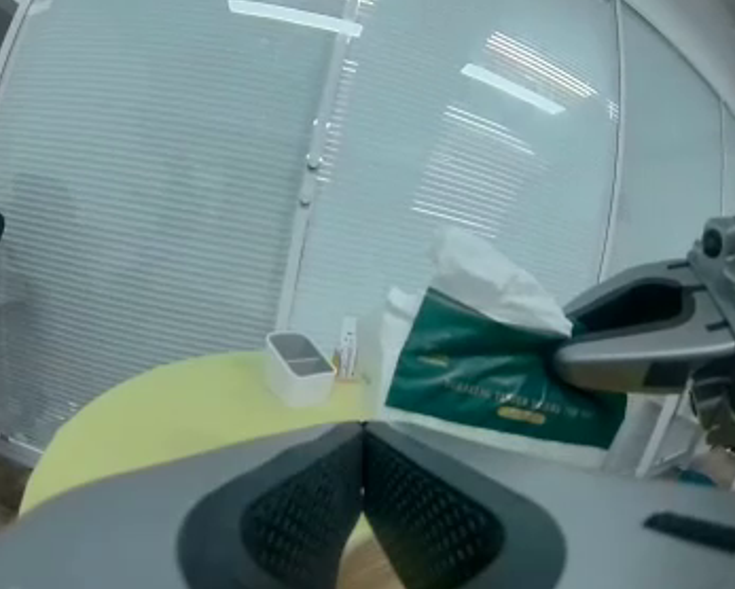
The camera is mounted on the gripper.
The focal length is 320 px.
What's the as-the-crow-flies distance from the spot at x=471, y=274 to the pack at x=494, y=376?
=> Between the spot at x=471, y=274 and the pack at x=494, y=376, the distance is 55 mm.
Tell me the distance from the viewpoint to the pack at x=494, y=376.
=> The range from the camera to the pack at x=494, y=376 is 160 mm.
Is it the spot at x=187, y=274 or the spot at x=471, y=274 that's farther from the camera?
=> Of the spot at x=187, y=274 and the spot at x=471, y=274, the one farther from the camera is the spot at x=187, y=274.
